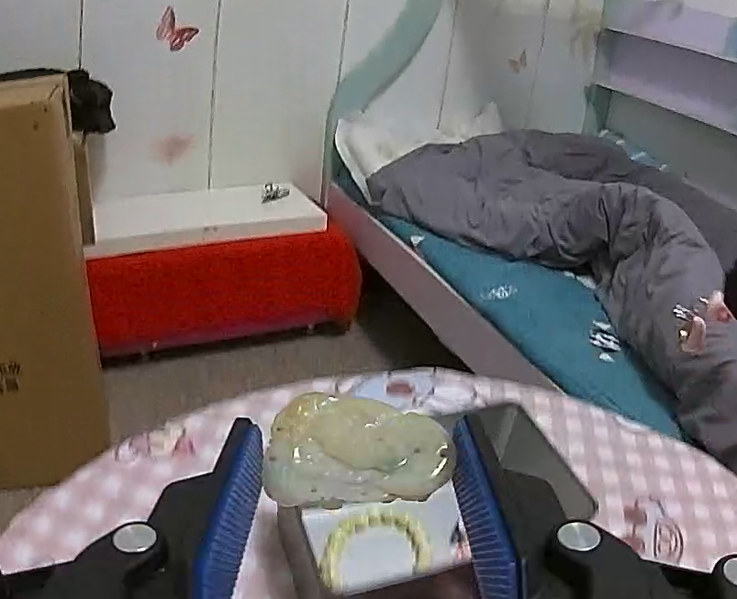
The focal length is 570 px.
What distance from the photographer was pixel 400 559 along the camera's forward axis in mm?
292

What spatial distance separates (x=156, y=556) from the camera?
7.4 centimetres

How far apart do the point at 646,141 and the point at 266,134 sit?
1469 mm

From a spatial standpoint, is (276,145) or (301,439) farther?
(276,145)

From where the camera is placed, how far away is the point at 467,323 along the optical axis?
120.9 centimetres

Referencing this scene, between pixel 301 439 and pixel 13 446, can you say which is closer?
pixel 301 439

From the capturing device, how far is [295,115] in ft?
5.542

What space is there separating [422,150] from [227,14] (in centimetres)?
70.7

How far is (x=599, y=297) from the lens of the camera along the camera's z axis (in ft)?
3.977

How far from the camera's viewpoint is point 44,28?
4.027 feet

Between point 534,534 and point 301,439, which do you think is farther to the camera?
point 301,439

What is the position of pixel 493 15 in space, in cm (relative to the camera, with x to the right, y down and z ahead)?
(44.4, -99.9, 179.0)

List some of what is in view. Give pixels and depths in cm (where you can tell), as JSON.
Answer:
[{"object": "grey duvet", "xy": [674, 236], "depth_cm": 101.8}, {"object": "round table", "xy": [97, 531]}, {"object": "yellow-green bracelet", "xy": [375, 538]}, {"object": "red bench", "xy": [217, 282], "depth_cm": 144.4}]

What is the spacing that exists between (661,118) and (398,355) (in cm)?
137.6

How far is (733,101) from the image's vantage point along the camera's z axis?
156.2cm

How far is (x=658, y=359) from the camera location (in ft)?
2.940

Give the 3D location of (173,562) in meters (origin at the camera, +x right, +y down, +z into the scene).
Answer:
(-0.029, 0.040, 0.075)

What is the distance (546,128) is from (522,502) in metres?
2.263
